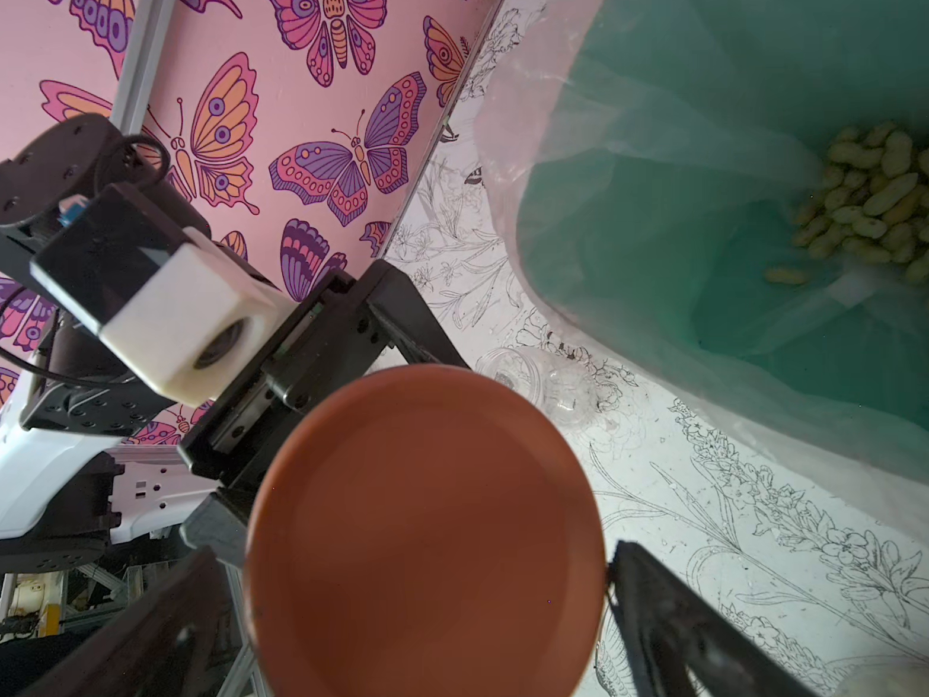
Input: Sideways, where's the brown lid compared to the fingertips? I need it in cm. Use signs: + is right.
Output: +0.1
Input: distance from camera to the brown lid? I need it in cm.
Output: 8.8
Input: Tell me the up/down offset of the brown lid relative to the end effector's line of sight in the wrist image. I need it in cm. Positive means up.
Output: +1.4
